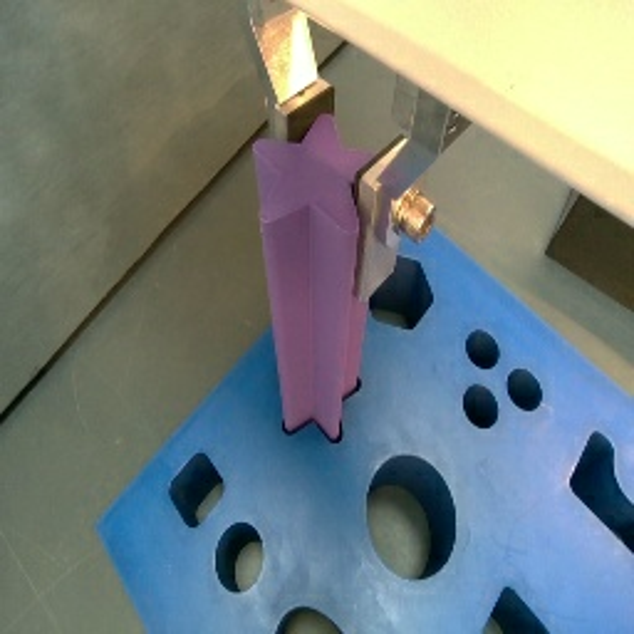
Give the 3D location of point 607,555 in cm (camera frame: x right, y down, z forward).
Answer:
(13.7, 8.1, 17.6)

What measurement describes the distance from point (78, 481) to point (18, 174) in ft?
0.509

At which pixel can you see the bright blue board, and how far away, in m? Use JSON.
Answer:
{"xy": [496, 508], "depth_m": 0.186}

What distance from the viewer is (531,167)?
34.0 centimetres

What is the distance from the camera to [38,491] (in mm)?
238

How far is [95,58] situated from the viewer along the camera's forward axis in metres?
0.274

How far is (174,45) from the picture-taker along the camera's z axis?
1.004 feet

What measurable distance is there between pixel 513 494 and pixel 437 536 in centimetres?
4.3

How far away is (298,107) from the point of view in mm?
133

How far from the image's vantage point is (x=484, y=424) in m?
0.218

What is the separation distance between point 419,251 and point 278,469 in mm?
135

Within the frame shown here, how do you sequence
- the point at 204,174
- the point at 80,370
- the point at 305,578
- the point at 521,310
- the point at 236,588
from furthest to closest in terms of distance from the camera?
the point at 204,174 > the point at 80,370 > the point at 521,310 > the point at 236,588 > the point at 305,578

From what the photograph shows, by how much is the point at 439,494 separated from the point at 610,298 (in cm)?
19.7

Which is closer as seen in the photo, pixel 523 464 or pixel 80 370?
pixel 523 464

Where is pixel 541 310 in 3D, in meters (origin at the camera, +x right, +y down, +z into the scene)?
(0.171, -0.005, 0.284)

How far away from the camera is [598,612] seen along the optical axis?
0.167m

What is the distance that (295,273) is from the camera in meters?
0.138

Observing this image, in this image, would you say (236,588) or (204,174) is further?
(204,174)
